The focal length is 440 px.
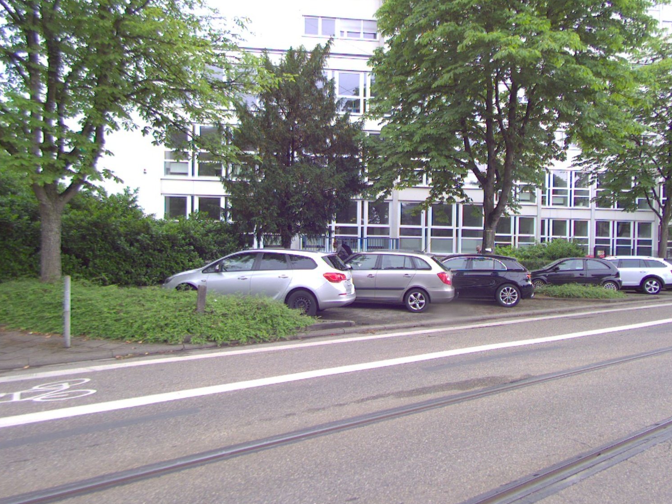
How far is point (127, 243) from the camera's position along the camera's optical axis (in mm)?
13541

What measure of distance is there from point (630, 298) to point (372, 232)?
1293cm

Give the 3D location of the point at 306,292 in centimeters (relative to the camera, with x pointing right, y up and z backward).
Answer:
(-63, -82, -937)

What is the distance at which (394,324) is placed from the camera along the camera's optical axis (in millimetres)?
9069

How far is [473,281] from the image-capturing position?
41.7 ft

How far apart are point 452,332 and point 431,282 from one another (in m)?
2.81

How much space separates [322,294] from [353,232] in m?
15.4

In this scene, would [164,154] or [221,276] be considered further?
[164,154]

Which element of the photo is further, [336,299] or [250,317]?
[336,299]

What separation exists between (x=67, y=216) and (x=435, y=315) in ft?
34.0

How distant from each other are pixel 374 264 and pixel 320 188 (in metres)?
5.19

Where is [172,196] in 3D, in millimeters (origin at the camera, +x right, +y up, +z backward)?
(-9728, 3175, -26244)

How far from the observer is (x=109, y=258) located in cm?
1294

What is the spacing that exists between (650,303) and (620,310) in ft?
9.87

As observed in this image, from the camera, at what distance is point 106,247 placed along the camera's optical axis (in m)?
12.9

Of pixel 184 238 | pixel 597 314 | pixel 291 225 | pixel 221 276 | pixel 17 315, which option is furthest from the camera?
pixel 291 225

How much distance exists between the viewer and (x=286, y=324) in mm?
8104

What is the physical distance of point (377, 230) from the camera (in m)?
28.2

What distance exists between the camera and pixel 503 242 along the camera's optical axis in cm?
3690

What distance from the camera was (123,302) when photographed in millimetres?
7849

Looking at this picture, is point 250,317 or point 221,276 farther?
point 221,276

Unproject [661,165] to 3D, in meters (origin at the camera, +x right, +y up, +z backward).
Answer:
(15.52, 4.00, -21.12)

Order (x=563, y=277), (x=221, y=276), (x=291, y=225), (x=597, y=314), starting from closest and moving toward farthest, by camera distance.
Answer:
(x=221, y=276) < (x=597, y=314) < (x=291, y=225) < (x=563, y=277)
